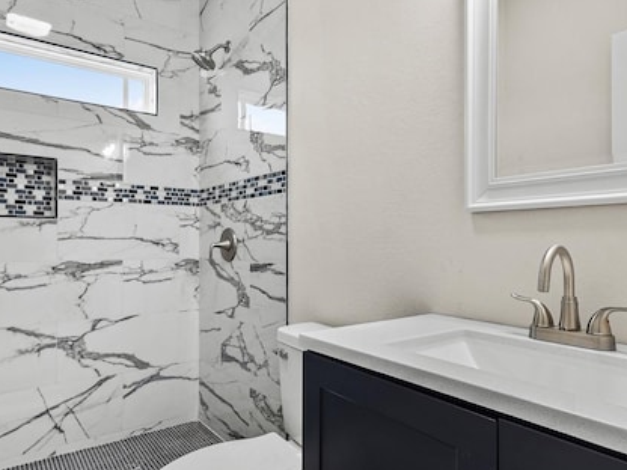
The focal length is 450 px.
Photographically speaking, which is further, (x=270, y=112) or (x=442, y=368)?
(x=270, y=112)

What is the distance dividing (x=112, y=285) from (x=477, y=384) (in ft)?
6.96

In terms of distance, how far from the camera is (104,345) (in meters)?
2.31

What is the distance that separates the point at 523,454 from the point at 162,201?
7.41 feet

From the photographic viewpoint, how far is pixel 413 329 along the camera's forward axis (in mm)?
1127

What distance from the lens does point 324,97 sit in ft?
5.92

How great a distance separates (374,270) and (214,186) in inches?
49.7

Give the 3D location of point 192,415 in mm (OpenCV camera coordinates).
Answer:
(-715, 1059, 2583)

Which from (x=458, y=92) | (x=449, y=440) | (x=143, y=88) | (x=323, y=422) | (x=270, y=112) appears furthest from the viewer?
(x=143, y=88)

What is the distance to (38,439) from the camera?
2.09 metres

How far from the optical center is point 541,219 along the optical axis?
114 centimetres

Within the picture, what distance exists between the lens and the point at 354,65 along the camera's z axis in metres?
1.68

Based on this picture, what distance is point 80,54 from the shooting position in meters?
2.30

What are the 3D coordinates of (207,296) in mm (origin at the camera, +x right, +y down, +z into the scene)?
(-610, 351, 2549)

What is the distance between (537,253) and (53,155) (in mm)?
2147

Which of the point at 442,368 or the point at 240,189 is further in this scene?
the point at 240,189

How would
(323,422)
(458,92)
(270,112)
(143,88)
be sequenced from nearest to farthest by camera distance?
(323,422)
(458,92)
(270,112)
(143,88)

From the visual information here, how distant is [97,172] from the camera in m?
2.31

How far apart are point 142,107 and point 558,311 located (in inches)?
89.6

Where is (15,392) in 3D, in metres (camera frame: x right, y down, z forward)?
(-1.41, 0.75, 2.06)

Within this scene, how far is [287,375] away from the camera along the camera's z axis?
1.59 meters

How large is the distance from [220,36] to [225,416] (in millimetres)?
2046
